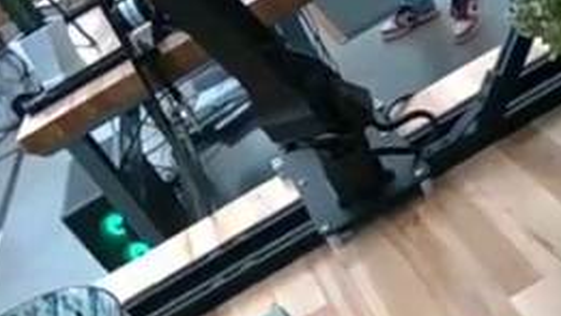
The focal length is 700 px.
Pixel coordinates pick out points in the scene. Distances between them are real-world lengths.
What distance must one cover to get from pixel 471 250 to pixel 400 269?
0.226 ft

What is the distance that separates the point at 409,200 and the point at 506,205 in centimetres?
11.2

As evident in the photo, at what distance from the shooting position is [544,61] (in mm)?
720

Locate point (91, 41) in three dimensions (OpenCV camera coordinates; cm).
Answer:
(-43.6, -26.6, 175.2)

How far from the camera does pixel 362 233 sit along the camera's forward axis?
70.8cm

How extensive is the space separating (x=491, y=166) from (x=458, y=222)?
0.081 metres

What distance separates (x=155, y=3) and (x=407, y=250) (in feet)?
1.004

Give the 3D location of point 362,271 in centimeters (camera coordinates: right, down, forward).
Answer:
(7.9, 10.9, 65.4)

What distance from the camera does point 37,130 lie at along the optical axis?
162.9 cm

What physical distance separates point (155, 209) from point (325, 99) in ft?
4.683

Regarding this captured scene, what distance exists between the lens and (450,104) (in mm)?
783

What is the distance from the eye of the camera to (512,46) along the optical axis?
0.683 meters

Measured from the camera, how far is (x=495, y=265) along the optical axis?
1.864 ft

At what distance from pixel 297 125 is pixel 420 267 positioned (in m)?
0.170

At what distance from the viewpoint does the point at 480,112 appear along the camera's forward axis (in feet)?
2.308

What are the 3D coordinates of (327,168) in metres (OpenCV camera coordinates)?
(0.049, 0.012, 0.699)

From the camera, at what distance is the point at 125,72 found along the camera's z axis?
1652mm

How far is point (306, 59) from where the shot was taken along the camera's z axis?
2.089 ft

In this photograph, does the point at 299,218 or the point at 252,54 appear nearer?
the point at 252,54
